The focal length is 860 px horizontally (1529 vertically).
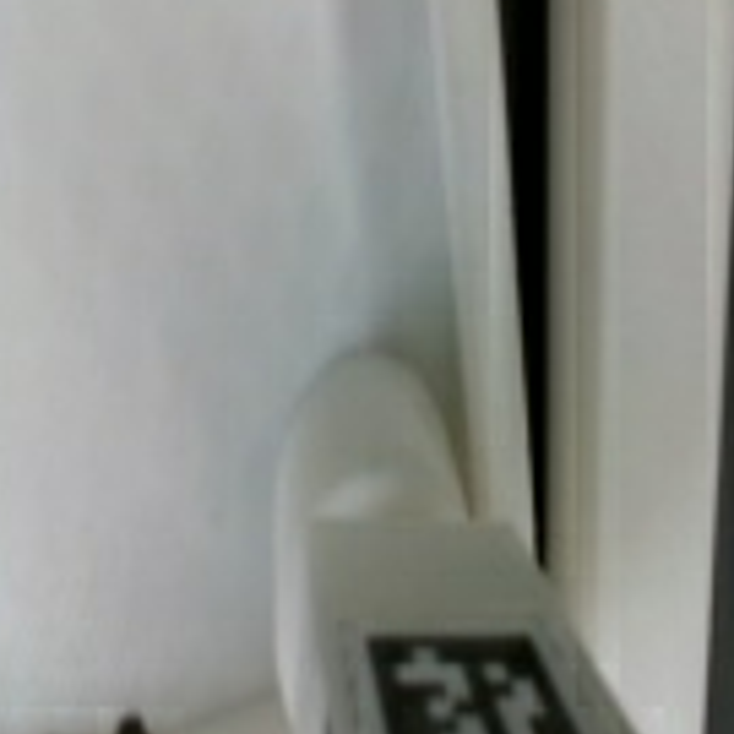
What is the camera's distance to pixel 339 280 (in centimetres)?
15.2

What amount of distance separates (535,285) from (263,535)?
0.186ft

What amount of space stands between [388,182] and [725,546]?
0.086 metres

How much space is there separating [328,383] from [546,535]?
0.048 meters

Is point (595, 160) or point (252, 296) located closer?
point (595, 160)

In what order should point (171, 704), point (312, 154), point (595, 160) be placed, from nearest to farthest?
point (595, 160), point (312, 154), point (171, 704)

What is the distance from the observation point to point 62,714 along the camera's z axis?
166mm

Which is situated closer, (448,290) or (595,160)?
(595,160)

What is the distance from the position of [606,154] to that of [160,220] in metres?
0.073

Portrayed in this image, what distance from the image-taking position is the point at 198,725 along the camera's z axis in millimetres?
169

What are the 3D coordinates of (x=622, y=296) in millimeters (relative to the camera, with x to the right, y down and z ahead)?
(39, -6, 128)

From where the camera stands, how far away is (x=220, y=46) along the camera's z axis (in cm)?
14.2

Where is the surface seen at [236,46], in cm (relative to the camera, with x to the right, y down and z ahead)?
(-2.1, -2.9, 14.2)

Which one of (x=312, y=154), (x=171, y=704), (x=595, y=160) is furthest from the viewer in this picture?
(x=171, y=704)

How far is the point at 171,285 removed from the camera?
150 millimetres

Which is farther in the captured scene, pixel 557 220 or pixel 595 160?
pixel 557 220

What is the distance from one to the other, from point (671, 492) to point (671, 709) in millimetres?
25

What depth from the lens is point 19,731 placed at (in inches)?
6.53

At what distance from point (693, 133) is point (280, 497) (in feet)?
0.252

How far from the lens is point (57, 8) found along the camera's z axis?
0.139 metres

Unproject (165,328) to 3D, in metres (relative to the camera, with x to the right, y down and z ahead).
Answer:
(-0.034, -0.004, 0.151)

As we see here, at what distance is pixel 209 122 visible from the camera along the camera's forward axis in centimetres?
14.4

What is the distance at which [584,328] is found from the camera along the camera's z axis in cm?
13.4
